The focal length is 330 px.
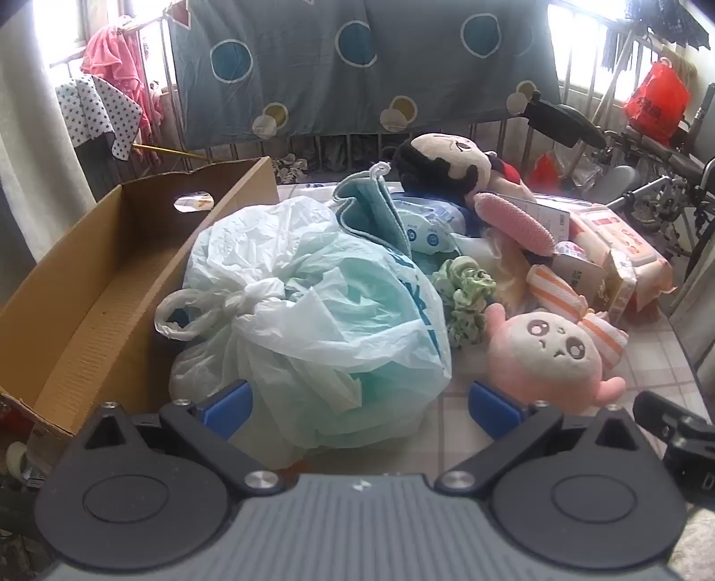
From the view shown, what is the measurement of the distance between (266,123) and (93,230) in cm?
124.4

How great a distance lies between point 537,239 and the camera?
0.301 m

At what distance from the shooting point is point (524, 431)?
2.98 inches

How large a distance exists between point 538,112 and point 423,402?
1.118 m

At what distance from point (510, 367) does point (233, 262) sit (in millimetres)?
194

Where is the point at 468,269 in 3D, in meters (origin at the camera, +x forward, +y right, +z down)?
(0.284, 0.096, -0.031)

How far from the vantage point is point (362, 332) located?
172mm

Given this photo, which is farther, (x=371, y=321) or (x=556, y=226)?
(x=556, y=226)

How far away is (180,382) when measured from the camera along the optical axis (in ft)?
0.608

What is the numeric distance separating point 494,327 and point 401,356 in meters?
0.122

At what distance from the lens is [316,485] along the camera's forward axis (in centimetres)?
5.9

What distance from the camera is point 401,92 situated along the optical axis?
124.1 centimetres

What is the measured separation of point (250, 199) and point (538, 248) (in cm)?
32.3

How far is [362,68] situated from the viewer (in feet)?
3.851

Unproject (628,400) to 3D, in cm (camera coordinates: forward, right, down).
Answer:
(23.6, 26.1, 9.3)

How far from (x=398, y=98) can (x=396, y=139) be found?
0.748 feet

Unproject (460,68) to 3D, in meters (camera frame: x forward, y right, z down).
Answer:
(1.121, 0.432, -1.008)

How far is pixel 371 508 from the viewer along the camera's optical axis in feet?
0.173

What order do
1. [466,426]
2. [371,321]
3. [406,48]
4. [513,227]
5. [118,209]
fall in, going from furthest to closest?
1. [406,48]
2. [118,209]
3. [513,227]
4. [466,426]
5. [371,321]

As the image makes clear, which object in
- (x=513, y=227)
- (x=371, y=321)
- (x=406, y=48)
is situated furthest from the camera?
(x=406, y=48)

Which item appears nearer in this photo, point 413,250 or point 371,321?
point 371,321

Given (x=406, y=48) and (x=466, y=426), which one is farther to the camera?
(x=406, y=48)

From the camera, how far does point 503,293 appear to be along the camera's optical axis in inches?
11.41
